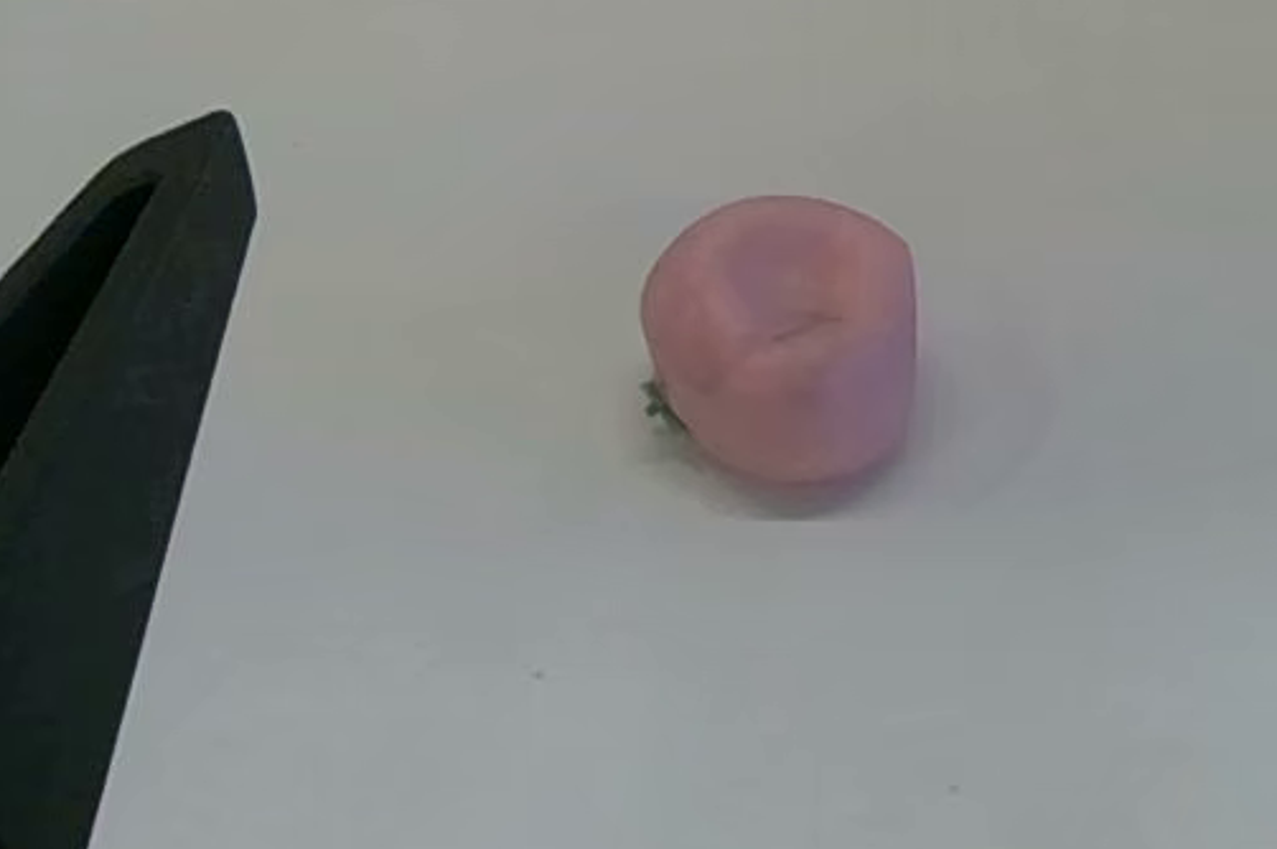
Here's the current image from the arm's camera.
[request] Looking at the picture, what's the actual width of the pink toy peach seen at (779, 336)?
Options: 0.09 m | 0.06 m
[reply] 0.06 m
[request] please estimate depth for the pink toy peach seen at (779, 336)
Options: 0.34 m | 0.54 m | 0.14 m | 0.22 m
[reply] 0.34 m
